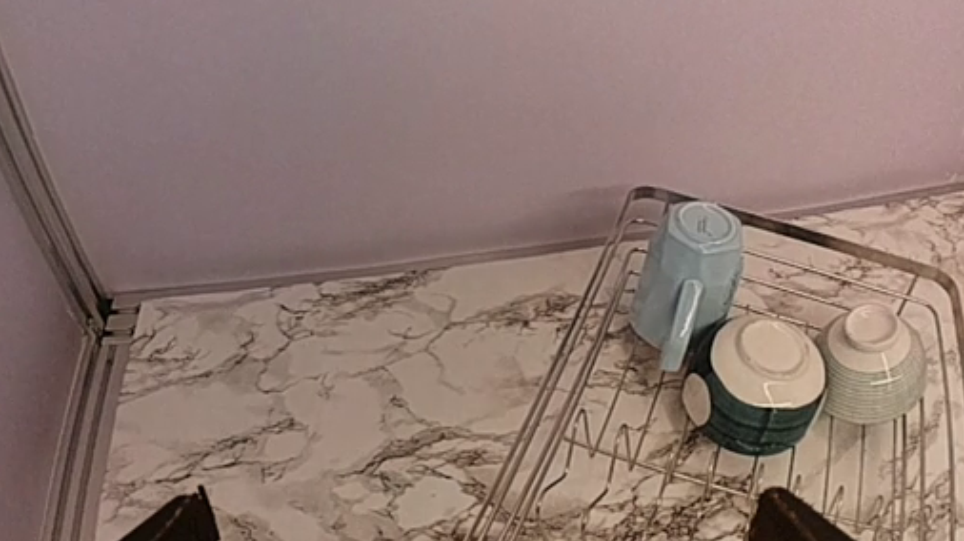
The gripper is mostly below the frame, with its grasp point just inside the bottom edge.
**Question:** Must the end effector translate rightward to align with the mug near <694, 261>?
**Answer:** Yes.

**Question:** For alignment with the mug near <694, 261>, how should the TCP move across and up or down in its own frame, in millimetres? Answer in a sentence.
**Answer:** Aligning the claw with the mug near <694, 261> in the end effector's frame takes 158 mm to the right and 139 mm down.

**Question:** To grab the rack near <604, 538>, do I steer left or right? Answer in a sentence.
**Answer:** Relative to my fingers, the rack near <604, 538> is on my right.

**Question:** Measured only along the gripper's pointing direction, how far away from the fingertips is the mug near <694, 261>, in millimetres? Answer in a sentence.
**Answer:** Along where the gripper points, the separation between its tips and the mug near <694, 261> is 330 mm.

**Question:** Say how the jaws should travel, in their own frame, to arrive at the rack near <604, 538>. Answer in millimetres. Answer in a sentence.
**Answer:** Measured from the fingertips in the gripper's own frame, the rack near <604, 538> lies 90 mm to the right, 299 mm down and 210 mm forward.

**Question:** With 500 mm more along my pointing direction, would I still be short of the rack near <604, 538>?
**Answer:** No.

